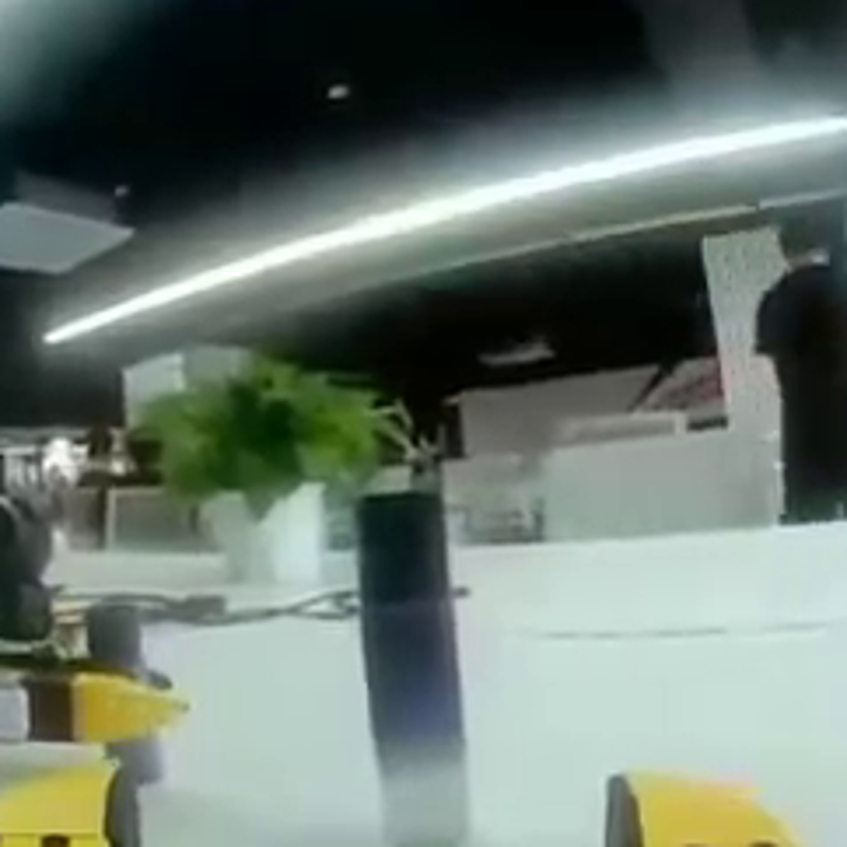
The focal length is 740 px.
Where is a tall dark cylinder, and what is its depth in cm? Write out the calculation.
Pixel: (411, 649)
Edges: (368, 675), (455, 668)
Span in pixels = √((455 - 368)² + (675 - 668)²) = 87 px
True span ≈ 2.8 cm
Distance from the camera = focal length · true span / span in pixels = 740 · 2.8 / 87 = 23.8 cm
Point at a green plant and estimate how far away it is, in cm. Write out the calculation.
Pixel: (271, 428)
Edges: (253, 358), (295, 488)
Span in pixels = √((295 - 253)² + (488 - 358)²) = 137 px
True span ≈ 18.2 cm
Distance from the camera = focal length · true span / span in pixels = 740 · 18.2 / 137 = 98.3 cm
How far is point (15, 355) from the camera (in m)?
4.791
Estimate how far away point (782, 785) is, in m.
0.226
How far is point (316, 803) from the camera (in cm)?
27.1
